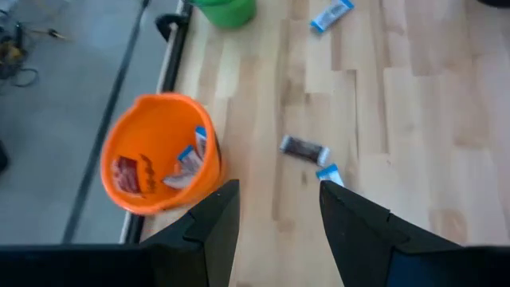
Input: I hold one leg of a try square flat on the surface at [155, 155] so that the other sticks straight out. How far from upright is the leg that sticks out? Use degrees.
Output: About 70°
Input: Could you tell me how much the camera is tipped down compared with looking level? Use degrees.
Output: About 65°
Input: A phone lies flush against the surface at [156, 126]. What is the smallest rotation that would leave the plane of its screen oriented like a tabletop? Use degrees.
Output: About 78°
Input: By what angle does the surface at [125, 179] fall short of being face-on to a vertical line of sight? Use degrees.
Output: About 79°
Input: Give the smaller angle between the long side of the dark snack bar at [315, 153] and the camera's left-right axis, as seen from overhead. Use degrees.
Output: About 24°
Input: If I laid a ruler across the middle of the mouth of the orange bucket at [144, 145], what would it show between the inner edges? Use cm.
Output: About 16 cm
